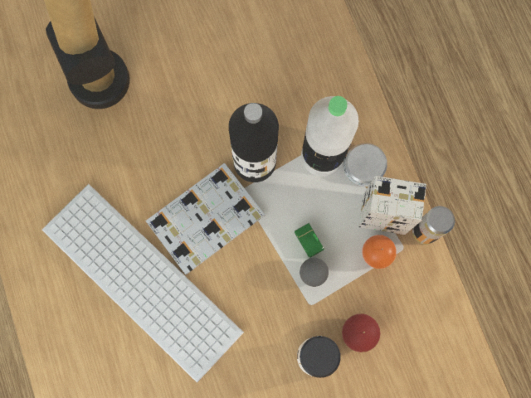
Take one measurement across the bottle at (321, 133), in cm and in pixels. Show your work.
Physical size ≈ 8.2 cm
Opposite edges: (306, 128), (350, 143)
Size in pixels = √((350 − 306)² + (143 − 128)²) = 46 px
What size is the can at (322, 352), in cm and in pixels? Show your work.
Physical size ≈ 7.4 cm
Opposite edges: (304, 371), (334, 341)
Size in pixels = √((334 − 304)² + (371 − 341)²) = 42 px
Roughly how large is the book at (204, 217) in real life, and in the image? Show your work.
Physical size ≈ 19.6 cm
Opposite edges: (166, 247), (244, 188)
Size in pixels = √((244 − 166)² + (247 − 188)²) = 98 px
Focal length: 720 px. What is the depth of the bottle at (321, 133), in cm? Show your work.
Distance from the camera = focal length × physical size / size in pixels = 720 × 8.2 / 46 = 128.3 cm
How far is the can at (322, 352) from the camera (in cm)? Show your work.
Distance from the camera = focal length × physical size / size in pixels = 720 × 7.4 / 42 = 126.9 cm
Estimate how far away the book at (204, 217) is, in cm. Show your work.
Distance from the camera = focal length × physical size / size in pixels = 720 × 19.6 / 98 = 144.0 cm
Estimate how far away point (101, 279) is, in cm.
141.0
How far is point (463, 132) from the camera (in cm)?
224.1
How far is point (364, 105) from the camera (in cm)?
150.5
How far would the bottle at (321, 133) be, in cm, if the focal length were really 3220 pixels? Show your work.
Distance from the camera = focal length × physical size / size in pixels = 3220 × 8.2 / 46 = 574.0 cm
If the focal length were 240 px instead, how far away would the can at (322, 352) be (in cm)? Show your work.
Distance from the camera = focal length × physical size / size in pixels = 240 × 7.4 / 42 = 42.3 cm
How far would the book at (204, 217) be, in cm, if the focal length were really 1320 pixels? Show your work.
Distance from the camera = focal length × physical size / size in pixels = 1320 × 19.6 / 98 = 264.0 cm
